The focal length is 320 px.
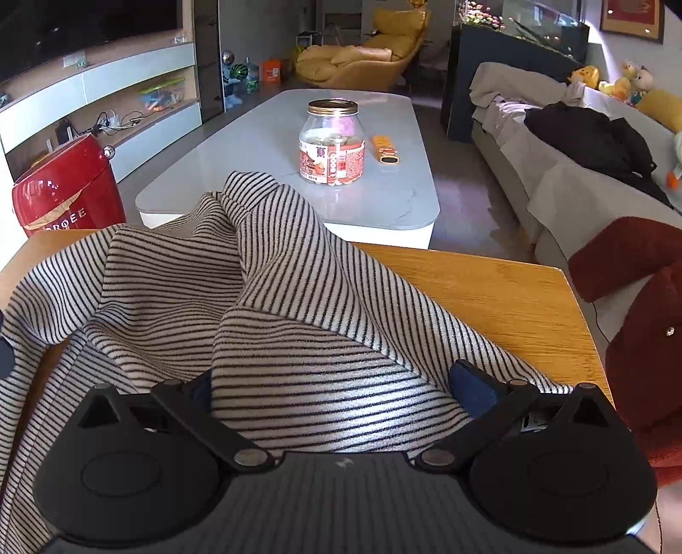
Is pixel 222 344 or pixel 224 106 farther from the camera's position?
pixel 224 106

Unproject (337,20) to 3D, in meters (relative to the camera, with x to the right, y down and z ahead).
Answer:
(-0.124, -4.838, 4.195)

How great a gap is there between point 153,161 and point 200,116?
2.247 ft

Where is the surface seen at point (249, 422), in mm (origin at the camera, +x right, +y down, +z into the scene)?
(-34, 47, 104)

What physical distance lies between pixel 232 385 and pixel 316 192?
46.4cm

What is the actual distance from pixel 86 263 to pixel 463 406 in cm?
18.7

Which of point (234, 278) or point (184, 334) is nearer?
point (184, 334)

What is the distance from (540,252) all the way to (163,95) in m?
2.582

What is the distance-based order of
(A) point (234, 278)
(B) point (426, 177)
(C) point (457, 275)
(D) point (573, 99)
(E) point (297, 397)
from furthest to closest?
(D) point (573, 99)
(B) point (426, 177)
(C) point (457, 275)
(A) point (234, 278)
(E) point (297, 397)

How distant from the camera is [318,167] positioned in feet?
1.695

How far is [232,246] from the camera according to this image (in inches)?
6.30

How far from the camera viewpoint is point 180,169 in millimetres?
612

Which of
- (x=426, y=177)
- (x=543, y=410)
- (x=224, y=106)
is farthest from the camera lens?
(x=224, y=106)

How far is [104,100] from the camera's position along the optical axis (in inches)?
53.01

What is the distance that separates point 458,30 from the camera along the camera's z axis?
4.868 feet

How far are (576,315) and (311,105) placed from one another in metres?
0.487

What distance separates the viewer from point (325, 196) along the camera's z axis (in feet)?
1.705

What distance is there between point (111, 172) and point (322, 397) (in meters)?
0.693

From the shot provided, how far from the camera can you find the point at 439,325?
154mm

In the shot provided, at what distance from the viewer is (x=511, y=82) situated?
143.2 cm

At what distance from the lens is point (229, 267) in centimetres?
16.1

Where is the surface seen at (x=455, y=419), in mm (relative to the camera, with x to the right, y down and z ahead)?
(43, 51, 113)
